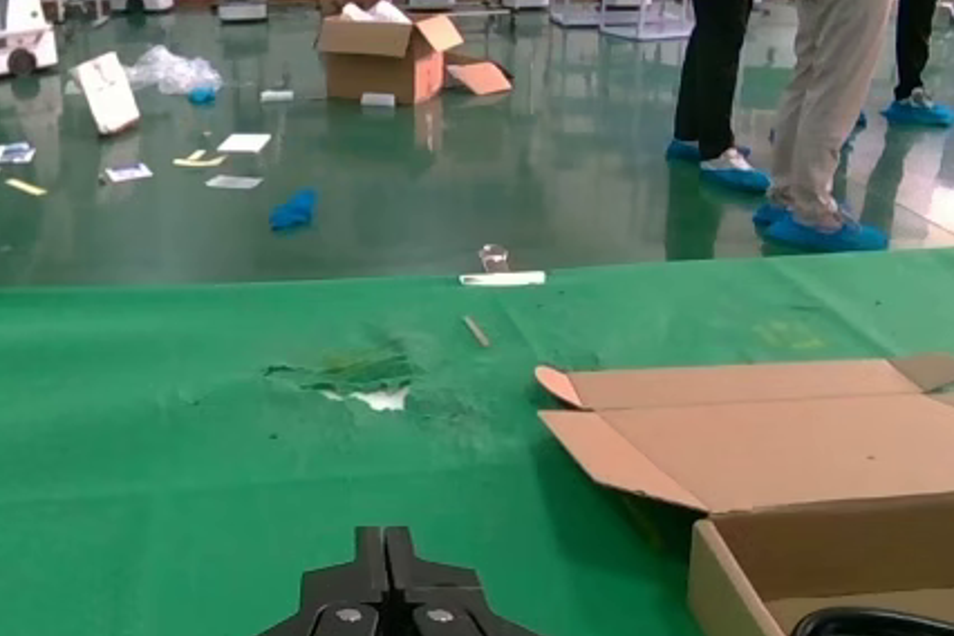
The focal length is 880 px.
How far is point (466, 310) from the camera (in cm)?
75.7
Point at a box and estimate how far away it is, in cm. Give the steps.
Location: (370, 59)
Opposite edges: (326, 62), (442, 60)
Apparent span = √((442 − 326)² + (62 − 60)²) = 116 px
Actual span ≈ 52.8 cm
Depth = focal length × actual span ÷ apparent span = 880 × 52.8 ÷ 116 = 400.6 cm
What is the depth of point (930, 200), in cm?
279.7
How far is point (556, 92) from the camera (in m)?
4.11
